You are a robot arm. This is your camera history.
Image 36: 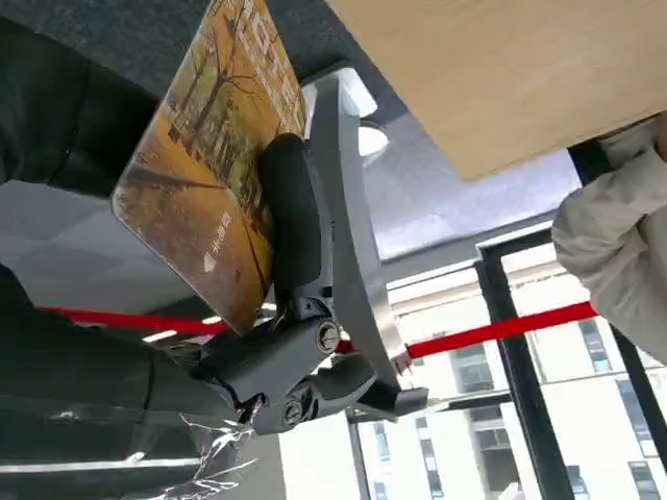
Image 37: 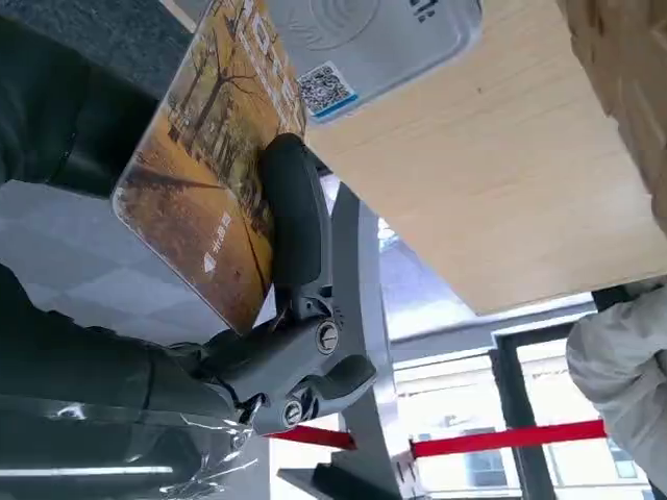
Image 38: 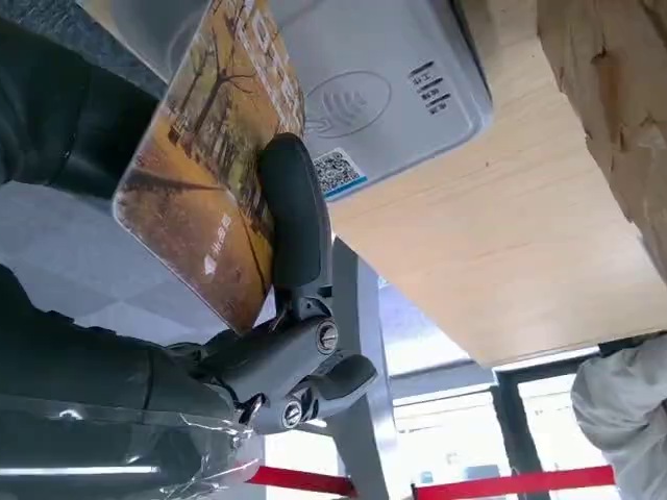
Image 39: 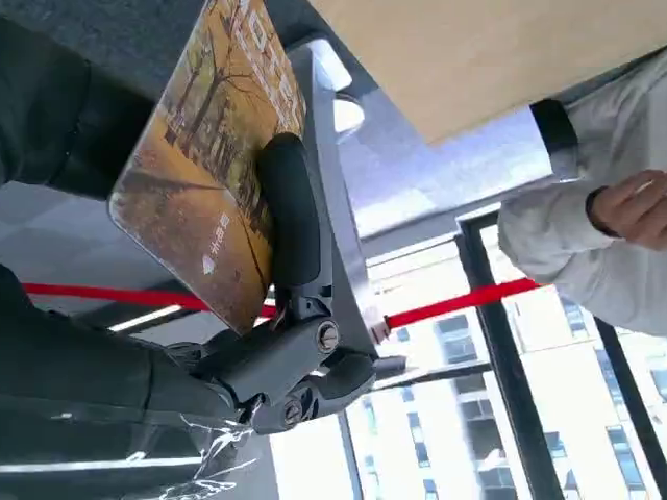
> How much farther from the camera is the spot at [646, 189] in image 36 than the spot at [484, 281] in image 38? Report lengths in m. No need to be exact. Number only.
0.4
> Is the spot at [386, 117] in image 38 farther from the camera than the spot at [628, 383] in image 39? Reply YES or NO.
NO
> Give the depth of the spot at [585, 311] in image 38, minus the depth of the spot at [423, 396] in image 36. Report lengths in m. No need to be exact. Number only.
-0.8
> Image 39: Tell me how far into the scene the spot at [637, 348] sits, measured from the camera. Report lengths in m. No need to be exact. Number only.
2.9
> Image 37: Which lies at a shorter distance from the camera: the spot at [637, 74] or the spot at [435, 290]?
spot at [637, 74]
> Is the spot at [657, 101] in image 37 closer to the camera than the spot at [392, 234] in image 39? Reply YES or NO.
YES
